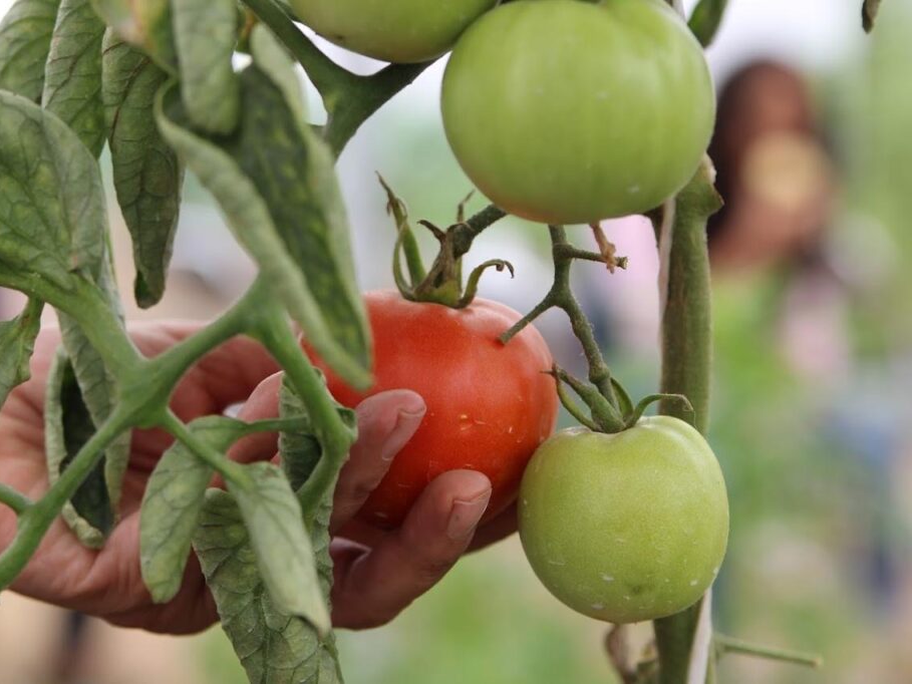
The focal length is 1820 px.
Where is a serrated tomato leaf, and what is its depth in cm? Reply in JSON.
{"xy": [283, 203], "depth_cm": 38.3}
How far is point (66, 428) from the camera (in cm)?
55.4
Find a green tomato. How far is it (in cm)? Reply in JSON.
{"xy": [625, 519], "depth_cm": 49.2}
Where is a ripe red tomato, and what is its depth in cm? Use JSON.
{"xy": [454, 395], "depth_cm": 52.1}
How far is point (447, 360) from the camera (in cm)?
52.5
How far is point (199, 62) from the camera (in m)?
0.38
